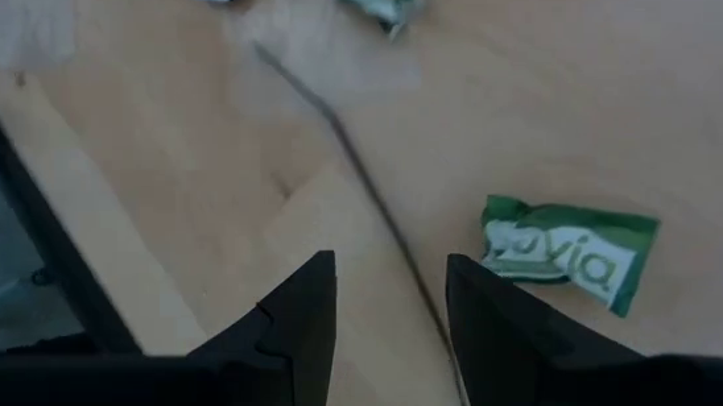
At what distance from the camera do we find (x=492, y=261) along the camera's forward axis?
0.140m

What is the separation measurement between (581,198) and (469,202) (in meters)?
0.034

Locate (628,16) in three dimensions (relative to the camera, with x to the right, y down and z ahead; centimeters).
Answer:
(8.3, -5.8, 13.4)

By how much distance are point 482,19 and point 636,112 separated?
0.057 m

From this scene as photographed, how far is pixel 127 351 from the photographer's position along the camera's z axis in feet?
0.611

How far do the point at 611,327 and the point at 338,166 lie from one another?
0.341 feet

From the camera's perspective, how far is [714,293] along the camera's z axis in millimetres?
127

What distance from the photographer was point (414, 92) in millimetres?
153

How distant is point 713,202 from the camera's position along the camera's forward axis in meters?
0.128

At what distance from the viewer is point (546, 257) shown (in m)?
0.134

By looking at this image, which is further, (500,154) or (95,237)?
(95,237)

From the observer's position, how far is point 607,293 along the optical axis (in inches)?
5.06

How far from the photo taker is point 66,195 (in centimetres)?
19.8

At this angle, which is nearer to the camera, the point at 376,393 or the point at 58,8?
the point at 376,393

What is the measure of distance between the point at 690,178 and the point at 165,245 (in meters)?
0.191

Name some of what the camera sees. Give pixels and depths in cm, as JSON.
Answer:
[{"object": "green printed packet", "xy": [565, 252], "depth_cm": 13.3}]

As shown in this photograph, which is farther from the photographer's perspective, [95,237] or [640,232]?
[95,237]

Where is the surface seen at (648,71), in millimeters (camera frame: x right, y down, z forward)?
(88, -40, 133)
